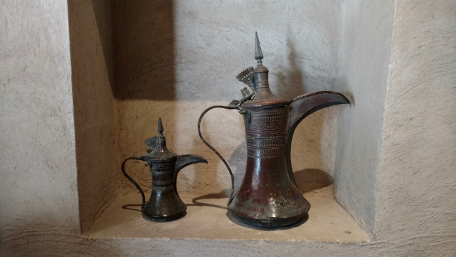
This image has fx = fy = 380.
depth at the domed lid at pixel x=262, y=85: 70.7 centimetres
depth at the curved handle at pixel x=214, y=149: 72.2 centimetres
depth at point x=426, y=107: 60.6 centimetres
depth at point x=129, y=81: 84.1 centimetres
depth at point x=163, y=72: 83.4 centimetres
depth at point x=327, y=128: 82.6 centimetres
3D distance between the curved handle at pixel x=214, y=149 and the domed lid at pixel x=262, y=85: 15.4 centimetres
